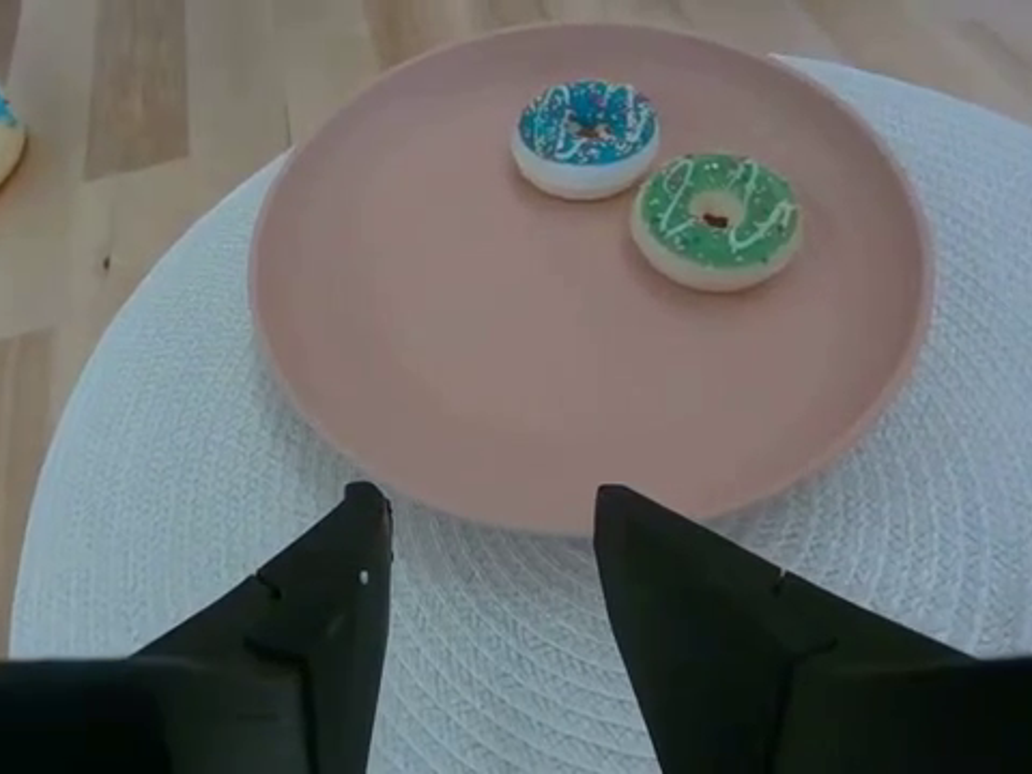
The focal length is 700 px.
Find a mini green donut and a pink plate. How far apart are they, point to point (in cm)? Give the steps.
Mini green donut: at (714, 213), depth ~ 21.6 cm
Pink plate: at (508, 368), depth ~ 21.0 cm
Difference across the image ~ 8.1 cm
Depth difference = 21.6 - 21.0 = 0.6 cm
Total distance = sqrt(difference across the image**2 + depth difference**2) = sqrt(8.1**2 + 0.6**2) = 8.1 cm
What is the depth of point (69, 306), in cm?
25.5
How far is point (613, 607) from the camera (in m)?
0.097
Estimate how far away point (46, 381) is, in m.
0.239
